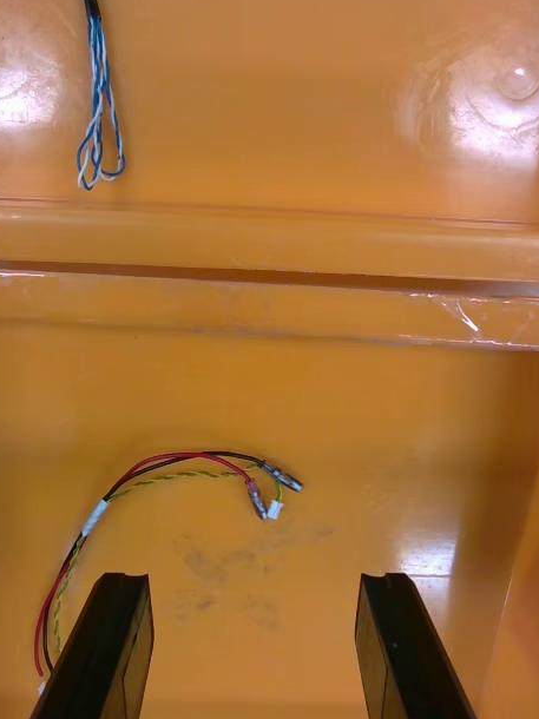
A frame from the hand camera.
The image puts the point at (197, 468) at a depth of 22.2 cm.
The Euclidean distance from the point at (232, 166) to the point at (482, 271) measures 10.5 cm.
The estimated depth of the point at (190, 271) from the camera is 13.4 cm.
